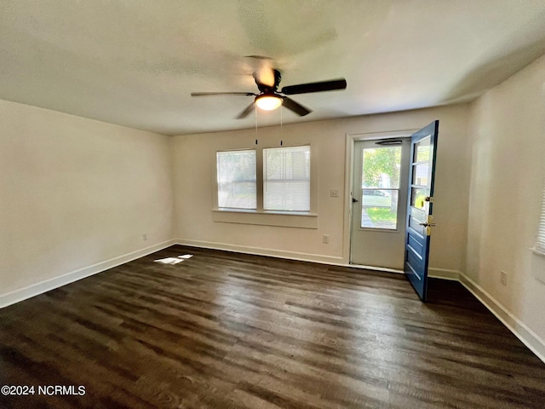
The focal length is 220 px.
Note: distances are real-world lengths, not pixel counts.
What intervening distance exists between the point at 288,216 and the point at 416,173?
79.2 inches

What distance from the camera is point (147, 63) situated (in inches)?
70.7

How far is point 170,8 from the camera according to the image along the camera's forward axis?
1237 millimetres

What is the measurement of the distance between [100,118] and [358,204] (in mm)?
4184

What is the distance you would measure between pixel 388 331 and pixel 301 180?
2.46m

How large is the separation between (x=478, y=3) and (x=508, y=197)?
1785mm

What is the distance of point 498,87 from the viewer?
7.57ft

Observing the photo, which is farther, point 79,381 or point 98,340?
point 98,340

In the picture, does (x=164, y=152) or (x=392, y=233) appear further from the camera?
(x=164, y=152)

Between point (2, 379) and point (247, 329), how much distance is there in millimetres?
1784

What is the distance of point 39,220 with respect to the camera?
2.86m

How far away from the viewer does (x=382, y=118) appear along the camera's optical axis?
323 centimetres

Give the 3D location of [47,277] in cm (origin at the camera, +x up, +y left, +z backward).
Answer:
(-96, 298, -295)

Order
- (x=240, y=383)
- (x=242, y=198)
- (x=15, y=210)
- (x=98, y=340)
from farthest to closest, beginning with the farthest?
(x=242, y=198) > (x=15, y=210) > (x=98, y=340) > (x=240, y=383)

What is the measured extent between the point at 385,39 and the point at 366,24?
0.25 m

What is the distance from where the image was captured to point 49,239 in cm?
296

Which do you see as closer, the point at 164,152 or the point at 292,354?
the point at 292,354

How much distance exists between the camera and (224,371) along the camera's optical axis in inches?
65.9

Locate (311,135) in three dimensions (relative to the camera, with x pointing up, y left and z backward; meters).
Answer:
(1.14, -0.64, -3.66)

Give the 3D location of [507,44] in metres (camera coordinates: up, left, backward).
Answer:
(1.15, -1.69, -1.61)

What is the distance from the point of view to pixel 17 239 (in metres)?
2.68

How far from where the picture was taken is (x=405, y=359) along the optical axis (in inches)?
68.9

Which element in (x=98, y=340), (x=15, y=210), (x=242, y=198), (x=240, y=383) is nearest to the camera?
(x=240, y=383)
